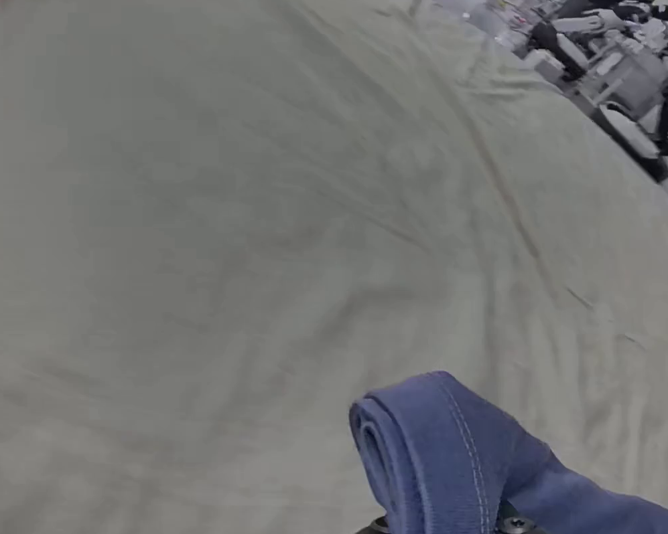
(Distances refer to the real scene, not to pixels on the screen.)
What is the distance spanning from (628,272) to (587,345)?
227 mm

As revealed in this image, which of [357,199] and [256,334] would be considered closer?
[256,334]

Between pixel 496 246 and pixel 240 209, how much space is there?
223 millimetres

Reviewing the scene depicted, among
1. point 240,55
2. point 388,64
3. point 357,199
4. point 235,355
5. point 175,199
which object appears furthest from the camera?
point 388,64

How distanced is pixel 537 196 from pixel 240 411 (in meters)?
0.411

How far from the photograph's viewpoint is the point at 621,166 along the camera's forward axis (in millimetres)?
716

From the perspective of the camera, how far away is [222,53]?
13.92 inches

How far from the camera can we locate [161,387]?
18.1 cm

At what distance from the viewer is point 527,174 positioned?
442 mm

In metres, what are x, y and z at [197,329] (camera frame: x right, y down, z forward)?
(-0.076, 0.031, 0.204)

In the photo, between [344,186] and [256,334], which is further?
[344,186]

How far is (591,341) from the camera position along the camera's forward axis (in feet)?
1.019

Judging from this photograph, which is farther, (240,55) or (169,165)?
(240,55)

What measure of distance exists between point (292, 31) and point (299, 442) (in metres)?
0.448

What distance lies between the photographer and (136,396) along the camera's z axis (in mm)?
174

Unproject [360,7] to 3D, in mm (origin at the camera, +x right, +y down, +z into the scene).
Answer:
(11, -437, 563)

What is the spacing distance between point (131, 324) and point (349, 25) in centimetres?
49.3

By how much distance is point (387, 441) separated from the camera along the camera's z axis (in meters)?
0.085

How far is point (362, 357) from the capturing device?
22.4 cm

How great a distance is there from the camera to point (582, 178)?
0.533 meters

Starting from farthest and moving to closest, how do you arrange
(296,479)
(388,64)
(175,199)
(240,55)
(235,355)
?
(388,64)
(240,55)
(175,199)
(235,355)
(296,479)

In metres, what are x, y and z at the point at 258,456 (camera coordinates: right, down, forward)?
(-0.043, 0.091, 0.175)

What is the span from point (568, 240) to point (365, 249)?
0.927ft
